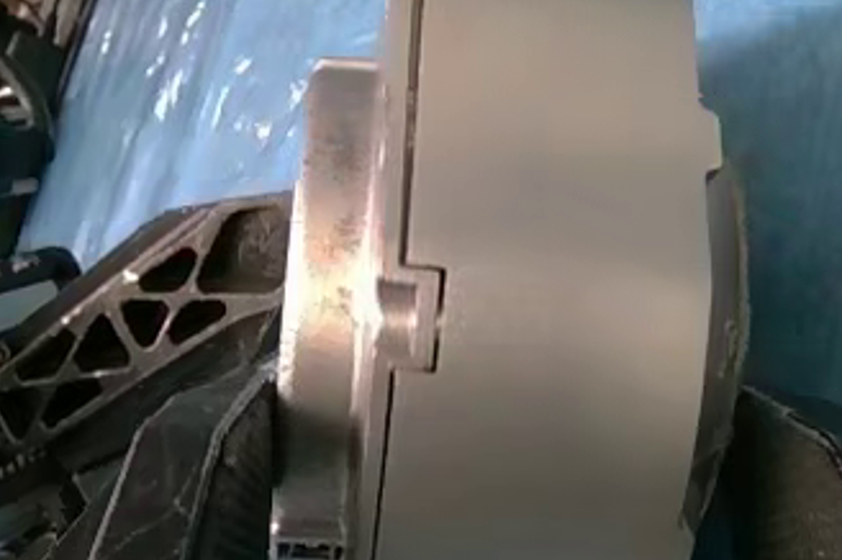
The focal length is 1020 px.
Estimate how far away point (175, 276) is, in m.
0.158
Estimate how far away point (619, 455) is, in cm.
8.4
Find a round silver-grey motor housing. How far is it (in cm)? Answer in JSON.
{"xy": [514, 314], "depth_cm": 8.3}
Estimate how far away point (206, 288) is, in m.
0.155
